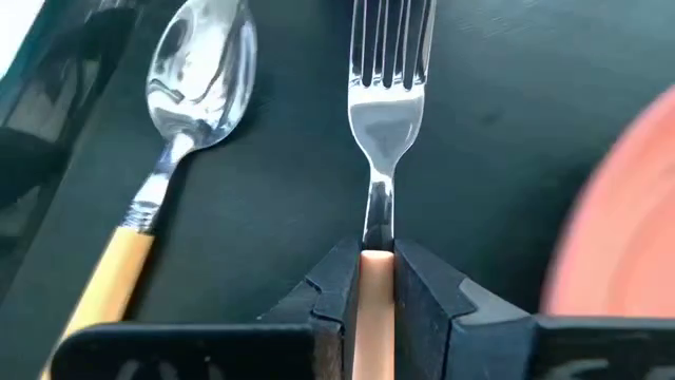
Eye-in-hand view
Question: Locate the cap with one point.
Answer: I can't find the cap in this picture.

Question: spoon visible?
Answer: Yes

